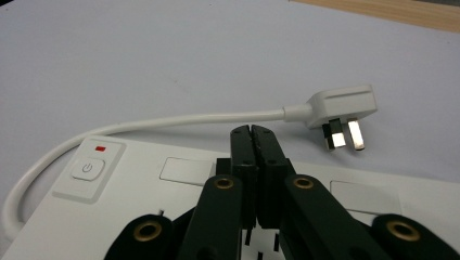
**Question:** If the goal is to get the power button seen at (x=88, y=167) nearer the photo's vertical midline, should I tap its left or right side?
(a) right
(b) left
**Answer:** (b)

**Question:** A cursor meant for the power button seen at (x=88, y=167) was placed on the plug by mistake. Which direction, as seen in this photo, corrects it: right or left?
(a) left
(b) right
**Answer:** (a)

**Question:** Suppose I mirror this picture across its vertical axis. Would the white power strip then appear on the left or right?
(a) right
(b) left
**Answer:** (a)

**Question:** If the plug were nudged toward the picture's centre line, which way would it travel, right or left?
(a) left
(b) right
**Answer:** (a)

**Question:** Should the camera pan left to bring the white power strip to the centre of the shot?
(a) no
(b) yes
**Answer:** (b)

